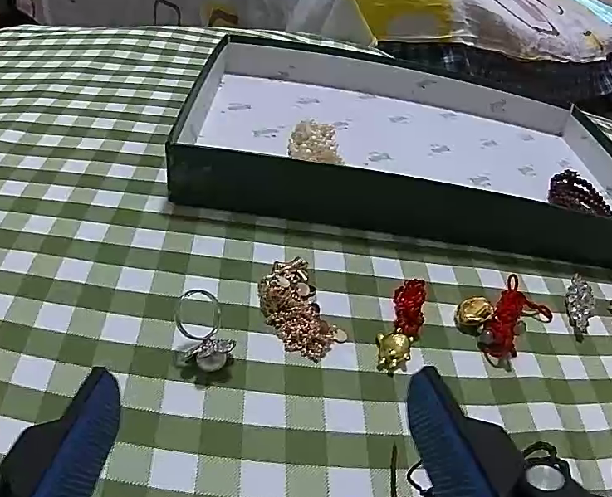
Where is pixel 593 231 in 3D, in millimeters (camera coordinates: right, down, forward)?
(170, -10, 268)

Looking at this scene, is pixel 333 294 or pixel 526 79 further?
pixel 526 79

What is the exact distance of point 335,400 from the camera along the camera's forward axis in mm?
185

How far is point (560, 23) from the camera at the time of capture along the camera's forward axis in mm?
1130

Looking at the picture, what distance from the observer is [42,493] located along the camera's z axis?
0.068 m

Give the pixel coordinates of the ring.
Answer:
(201,333)

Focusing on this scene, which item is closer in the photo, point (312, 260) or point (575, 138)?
point (312, 260)

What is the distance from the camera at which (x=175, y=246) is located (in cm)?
23.7

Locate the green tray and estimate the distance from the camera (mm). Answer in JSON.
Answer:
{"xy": [423, 219], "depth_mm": 266}

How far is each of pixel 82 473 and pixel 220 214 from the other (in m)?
0.189

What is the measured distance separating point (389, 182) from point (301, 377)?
11.0 centimetres

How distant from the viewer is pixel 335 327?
213 millimetres

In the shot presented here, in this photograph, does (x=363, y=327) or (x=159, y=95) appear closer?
(x=363, y=327)

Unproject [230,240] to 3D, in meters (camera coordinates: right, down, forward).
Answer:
(-0.037, -0.004, 0.247)

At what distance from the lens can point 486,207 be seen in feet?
0.850

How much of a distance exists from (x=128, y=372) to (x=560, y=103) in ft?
1.464

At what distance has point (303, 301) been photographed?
0.217m

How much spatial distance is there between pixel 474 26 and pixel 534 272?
0.647 metres

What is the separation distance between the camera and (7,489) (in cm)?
6.5
